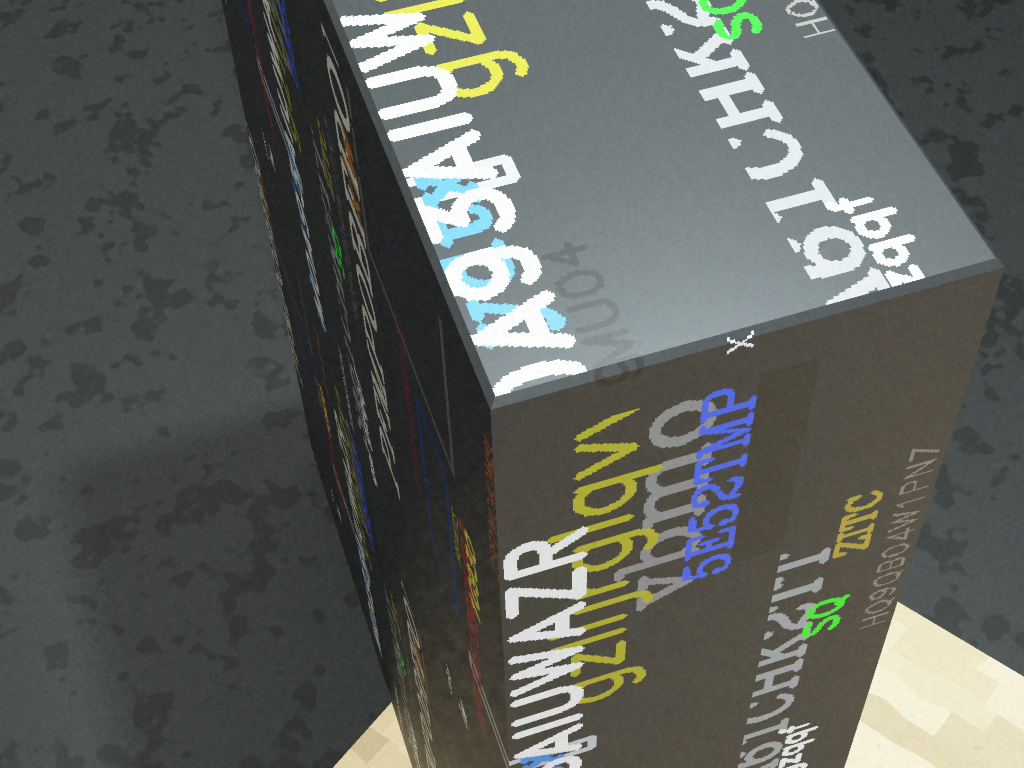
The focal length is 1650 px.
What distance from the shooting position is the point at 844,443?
18.4cm

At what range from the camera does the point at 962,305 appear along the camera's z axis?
0.559 feet

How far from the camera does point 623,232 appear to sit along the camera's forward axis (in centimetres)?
17.1

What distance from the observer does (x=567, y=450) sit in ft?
0.549

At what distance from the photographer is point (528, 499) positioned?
0.172m

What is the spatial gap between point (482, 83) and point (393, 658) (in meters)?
0.226

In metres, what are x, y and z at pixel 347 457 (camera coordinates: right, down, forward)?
(-0.036, 0.016, 0.358)

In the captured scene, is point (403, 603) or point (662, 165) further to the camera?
point (403, 603)

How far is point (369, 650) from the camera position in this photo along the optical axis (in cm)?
45.2

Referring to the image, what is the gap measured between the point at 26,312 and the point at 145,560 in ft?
0.351

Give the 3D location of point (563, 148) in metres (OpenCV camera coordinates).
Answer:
(0.006, -0.026, 0.178)

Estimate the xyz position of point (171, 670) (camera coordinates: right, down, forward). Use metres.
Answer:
(-0.093, 0.078, 0.449)

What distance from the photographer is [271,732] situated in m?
0.437

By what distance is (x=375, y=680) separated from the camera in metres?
0.446

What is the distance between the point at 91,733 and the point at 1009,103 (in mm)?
373

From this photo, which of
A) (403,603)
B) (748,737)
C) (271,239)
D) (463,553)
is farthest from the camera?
(271,239)

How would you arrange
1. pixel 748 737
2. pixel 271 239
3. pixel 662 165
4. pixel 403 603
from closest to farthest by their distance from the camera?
pixel 662 165 < pixel 748 737 < pixel 403 603 < pixel 271 239

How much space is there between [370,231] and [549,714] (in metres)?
0.066

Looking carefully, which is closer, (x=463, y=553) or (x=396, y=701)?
(x=463, y=553)

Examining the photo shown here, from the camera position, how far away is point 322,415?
40.1 cm

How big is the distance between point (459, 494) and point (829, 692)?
0.238 ft

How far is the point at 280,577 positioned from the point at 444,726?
17.4 centimetres
